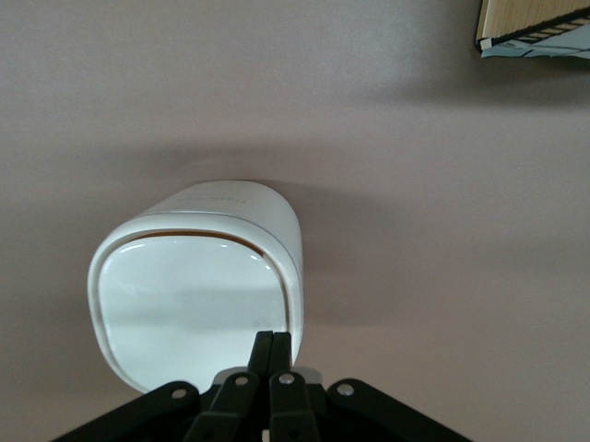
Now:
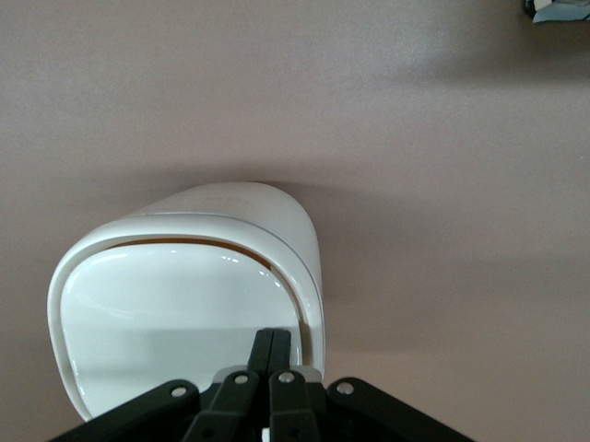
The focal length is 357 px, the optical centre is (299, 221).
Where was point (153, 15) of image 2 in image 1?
[163, 33]
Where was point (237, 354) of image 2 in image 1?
[236, 318]
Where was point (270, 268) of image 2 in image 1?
[262, 255]
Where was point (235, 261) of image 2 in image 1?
[235, 249]
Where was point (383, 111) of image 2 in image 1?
[358, 124]
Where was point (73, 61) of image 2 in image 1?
[91, 70]
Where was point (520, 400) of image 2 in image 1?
[465, 365]
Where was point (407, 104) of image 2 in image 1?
[378, 118]
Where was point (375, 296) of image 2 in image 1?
[348, 277]
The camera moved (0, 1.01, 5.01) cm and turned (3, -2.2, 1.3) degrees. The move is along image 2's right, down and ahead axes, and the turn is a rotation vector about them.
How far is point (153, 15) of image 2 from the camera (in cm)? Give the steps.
Same point in image 1: (163, 33)
Lens distortion: small
Without the rotation = (163, 33) rotated by (-3, 2.2, -1.3) degrees = (178, 61)
Parallax in y = 61 - 15 = 46 px
Pixels from centre = 61 - 221 = -160 px
Depth = (focal length * move down - pixels from centre * move ahead) / parallax = (357 * 1.01 - (-160) * 5.01) / 46 = (360.57 - (-801.6)) / 46 = 1162.17 / 46 = 25.3 cm
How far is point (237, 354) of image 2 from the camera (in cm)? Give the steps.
Same point in image 1: (236, 318)
Lens distortion: small
Without the rotation = (236, 318) rotated by (-3, 2.2, -1.3) degrees = (252, 339)
Parallax in x = 252 - 237 = 15 px
Pixels from centre = 252 - 299 = -47 px
Depth = (focal length * move right - pixels from centre * move ahead) / parallax = (357 * 0 - (-47) * 5.01) / 15 = (0 - (-235.47)) / 15 = 235.47 / 15 = 15.7 cm
